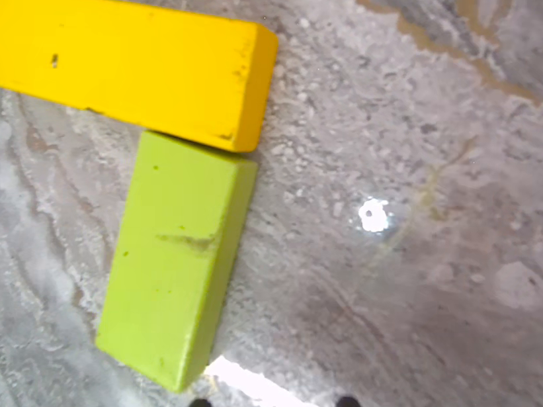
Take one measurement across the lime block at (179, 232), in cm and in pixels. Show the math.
Actual size ≈ 6.1 cm
Opposite edges: (143, 375), (201, 147)
Size in the image = √((201 − 143)² + (375 − 147)²) = 235 px
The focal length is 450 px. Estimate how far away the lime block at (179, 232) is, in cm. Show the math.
Distance = focal length × actual size / size in the image = 450 × 6.1 / 235 = 11.7 cm
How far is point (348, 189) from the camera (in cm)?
11.6
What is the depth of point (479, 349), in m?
0.106
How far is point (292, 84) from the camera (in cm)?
12.0
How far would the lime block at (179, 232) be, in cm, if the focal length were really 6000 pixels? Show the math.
Distance = focal length × actual size / size in the image = 6000 × 6.1 / 235 = 155.7 cm
